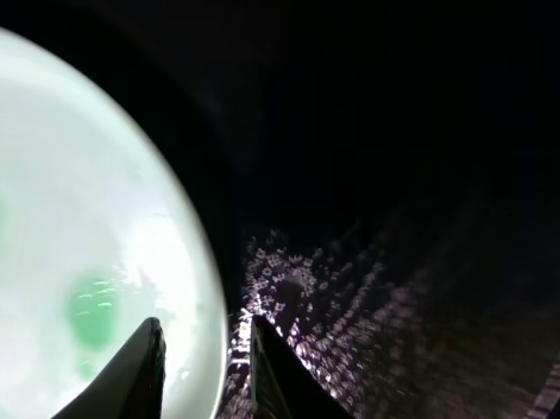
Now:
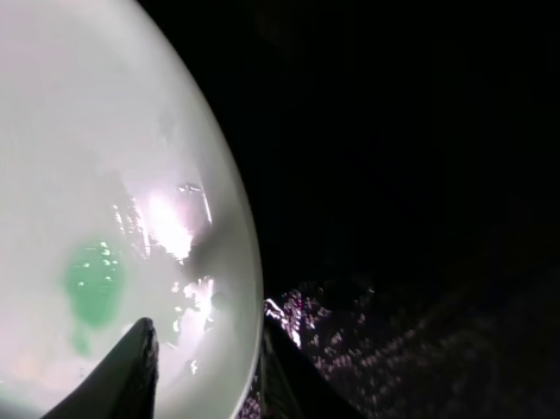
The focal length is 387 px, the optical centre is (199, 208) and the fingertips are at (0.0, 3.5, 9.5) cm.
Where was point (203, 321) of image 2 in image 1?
[188, 331]
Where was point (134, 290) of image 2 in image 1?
[127, 311]
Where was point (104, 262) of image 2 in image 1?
[98, 291]
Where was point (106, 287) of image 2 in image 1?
[102, 313]
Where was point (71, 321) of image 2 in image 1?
[74, 347]
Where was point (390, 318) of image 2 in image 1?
[331, 303]
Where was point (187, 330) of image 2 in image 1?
[175, 341]
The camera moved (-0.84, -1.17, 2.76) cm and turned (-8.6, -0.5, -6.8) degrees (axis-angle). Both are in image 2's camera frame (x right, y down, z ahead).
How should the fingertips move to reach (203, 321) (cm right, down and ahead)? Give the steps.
Same point in image 1: (188, 331)
Lens distortion: small
Without the rotation = (188, 331) rotated by (8.6, 0.5, 6.8) degrees = (181, 268)
Shift in y = 268 - 321 = -53 px
Pixels from centre = 268 - 208 = 60 px
Depth = (focal length * move down - pixels from centre * move ahead) / shift = (387 * (-1.17) - 60 * 2.76) / (-53) = (-452.79 - 165.6) / (-53) = -618.39 / (-53) = 11.7 cm
Right of the camera = (x - centre x) * depth / focal length = (203 - 199) * 11.7 / 387 = 0.1 cm
Down from the camera = (y - centre y) * depth / focal length = (321 - 208) * 11.7 / 387 = 3.4 cm
From the fingertips = (right, down, depth) - fingertips = (0.1, 3.4, 11.7) - (0.0, 3.5, 9.5) = (0.1, -0.1, 2.2) cm
Between the fingers? no
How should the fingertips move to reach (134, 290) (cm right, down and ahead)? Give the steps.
Same point in image 1: (127, 311)
Lens distortion: small
Without the rotation = (127, 311) rotated by (8.6, 0.5, 6.8) degrees = (124, 242)
Shift in y = 242 - 290 = -48 px
Pixels from centre = 242 - 208 = 34 px
Depth = (focal length * move down - pixels from centre * move ahead) / shift = (387 * (-1.17) - 34 * 2.76) / (-48) = (-452.79 - 93.84) / (-48) = -546.63 / (-48) = 11.4 cm
Right of the camera = (x - centre x) * depth / focal length = (134 - 199) * 11.4 / 387 = -1.9 cm
Down from the camera = (y - centre y) * depth / focal length = (290 - 208) * 11.4 / 387 = 2.4 cm
From the fingertips = (right, down, depth) - fingertips = (-1.9, 2.4, 11.4) - (0.0, 3.5, 9.5) = (-1.9, -1.1, 1.9) cm
Between the fingers? no
